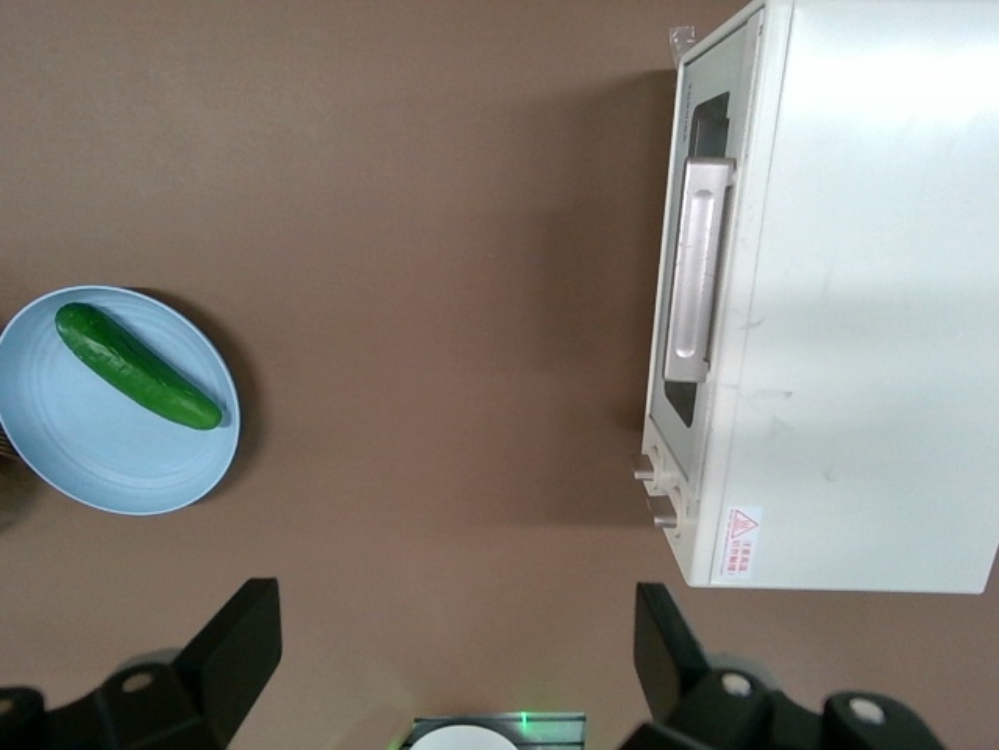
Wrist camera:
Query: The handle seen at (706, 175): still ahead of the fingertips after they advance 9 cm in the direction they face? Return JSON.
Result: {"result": true}
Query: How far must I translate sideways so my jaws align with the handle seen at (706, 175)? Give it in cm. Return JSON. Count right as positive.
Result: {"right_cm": 12.2}
